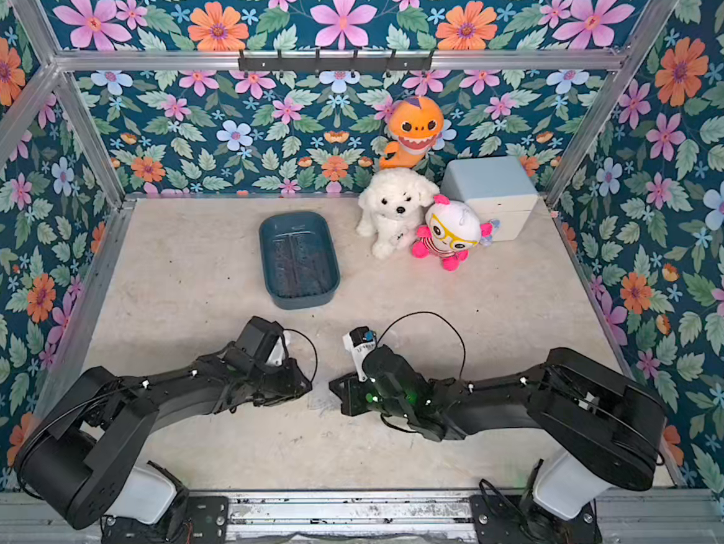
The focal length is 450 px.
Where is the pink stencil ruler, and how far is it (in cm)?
(292, 255), 109.4 cm
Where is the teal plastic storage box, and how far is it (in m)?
(298, 251), 1.119 m
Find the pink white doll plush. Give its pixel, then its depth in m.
(452, 229), 0.965 m
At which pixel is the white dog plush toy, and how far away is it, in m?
(392, 201), 0.981 m
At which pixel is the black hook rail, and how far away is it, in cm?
(349, 61), 93.0 cm
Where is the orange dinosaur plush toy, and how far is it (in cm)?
(416, 124), 98.3 cm
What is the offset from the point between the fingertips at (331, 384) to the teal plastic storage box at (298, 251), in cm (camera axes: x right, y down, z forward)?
-6.9, -25.2, 23.1
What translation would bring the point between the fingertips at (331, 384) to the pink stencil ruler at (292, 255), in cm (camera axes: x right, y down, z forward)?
-8.5, -24.2, 20.6
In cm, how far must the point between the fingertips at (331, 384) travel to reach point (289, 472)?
17.2
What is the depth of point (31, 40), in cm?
90.1
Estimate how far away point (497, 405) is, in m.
0.556
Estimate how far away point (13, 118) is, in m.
0.821
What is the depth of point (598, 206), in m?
1.080
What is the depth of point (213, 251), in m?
1.121
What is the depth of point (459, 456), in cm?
82.3
